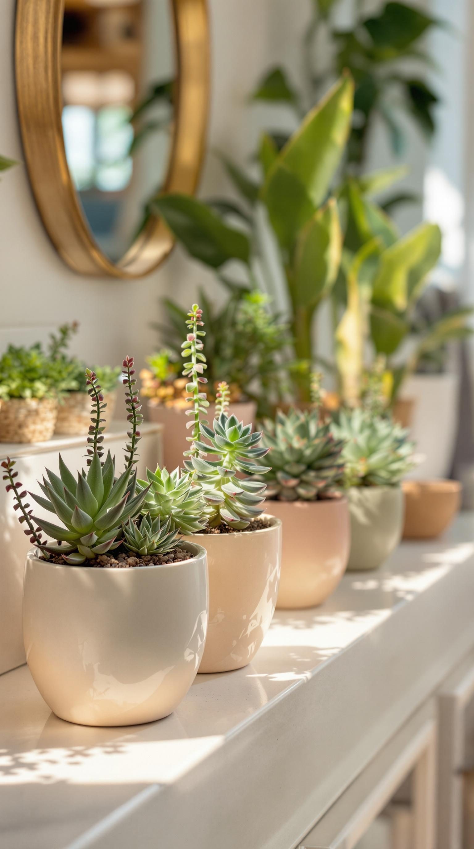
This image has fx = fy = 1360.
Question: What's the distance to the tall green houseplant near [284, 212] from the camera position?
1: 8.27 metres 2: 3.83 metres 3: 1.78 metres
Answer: 3

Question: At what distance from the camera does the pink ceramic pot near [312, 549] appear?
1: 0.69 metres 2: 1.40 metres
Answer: 2

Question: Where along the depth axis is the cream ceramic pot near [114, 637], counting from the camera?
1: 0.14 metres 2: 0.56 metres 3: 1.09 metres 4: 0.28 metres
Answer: 3

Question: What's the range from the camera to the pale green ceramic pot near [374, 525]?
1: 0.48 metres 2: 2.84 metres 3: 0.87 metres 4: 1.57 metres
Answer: 4

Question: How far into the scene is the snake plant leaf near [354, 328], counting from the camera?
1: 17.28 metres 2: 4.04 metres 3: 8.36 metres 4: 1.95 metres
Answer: 4

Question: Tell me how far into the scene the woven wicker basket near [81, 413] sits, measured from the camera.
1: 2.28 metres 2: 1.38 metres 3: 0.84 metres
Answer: 2

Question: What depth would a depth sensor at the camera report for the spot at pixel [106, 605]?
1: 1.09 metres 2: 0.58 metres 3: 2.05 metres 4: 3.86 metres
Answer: 1

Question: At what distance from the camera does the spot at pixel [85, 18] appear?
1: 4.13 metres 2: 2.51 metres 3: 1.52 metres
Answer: 3

